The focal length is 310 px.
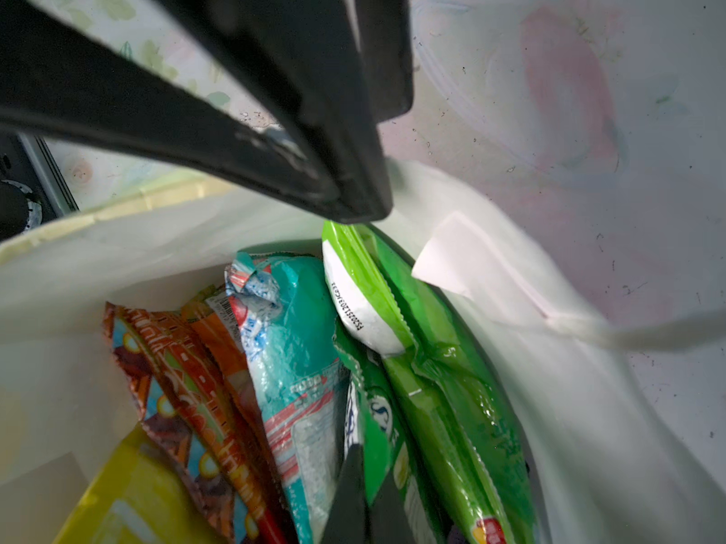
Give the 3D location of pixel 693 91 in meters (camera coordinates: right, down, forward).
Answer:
(0.343, -0.176, 0.330)

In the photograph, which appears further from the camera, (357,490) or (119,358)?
(119,358)

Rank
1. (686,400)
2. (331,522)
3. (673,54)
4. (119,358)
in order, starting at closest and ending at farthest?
(331,522)
(119,358)
(686,400)
(673,54)

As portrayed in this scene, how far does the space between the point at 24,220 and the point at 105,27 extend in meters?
0.22

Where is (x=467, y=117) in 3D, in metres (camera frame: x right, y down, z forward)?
(0.112, -0.154, 0.335)

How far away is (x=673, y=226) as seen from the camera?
317mm

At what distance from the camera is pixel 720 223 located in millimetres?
316

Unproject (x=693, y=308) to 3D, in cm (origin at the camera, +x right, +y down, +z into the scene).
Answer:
(32.9, 3.4, 30.9)

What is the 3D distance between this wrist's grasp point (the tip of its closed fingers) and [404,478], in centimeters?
3.3

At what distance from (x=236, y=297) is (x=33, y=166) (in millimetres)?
395

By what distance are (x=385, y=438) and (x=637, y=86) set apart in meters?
0.43

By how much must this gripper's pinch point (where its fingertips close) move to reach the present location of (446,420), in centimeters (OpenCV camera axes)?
(3.5, 0.3, 3.1)

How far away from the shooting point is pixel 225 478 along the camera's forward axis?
117 millimetres

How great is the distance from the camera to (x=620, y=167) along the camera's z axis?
0.33 m

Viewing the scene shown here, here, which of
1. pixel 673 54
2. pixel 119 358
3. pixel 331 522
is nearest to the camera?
pixel 331 522

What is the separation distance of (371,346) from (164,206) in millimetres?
89

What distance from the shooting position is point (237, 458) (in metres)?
0.12

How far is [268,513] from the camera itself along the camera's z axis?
0.12 m

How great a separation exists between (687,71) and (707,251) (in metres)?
0.18

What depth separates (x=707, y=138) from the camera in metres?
0.33

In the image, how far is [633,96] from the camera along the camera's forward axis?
33.1cm

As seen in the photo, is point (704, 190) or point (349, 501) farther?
point (704, 190)

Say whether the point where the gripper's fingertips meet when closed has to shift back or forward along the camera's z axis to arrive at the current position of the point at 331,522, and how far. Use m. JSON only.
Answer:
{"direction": "back", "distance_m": 0.030}

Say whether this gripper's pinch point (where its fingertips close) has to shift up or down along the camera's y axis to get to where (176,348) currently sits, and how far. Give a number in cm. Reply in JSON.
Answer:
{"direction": "up", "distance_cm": 2.2}

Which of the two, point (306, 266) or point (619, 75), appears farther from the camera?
point (619, 75)

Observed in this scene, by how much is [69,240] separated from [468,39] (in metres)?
0.40

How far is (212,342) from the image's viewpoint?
0.15m
